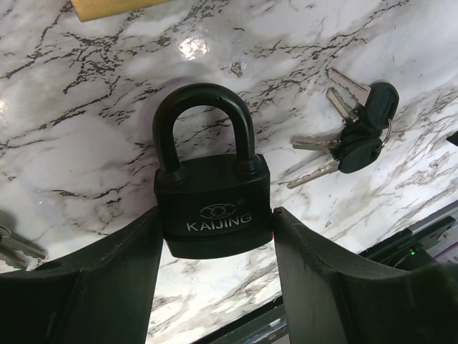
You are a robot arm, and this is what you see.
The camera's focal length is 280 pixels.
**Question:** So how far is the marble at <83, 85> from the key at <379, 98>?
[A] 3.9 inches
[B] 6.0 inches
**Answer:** B

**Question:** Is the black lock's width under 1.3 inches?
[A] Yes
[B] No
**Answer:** B

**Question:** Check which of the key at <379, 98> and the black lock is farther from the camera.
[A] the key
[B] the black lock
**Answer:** A

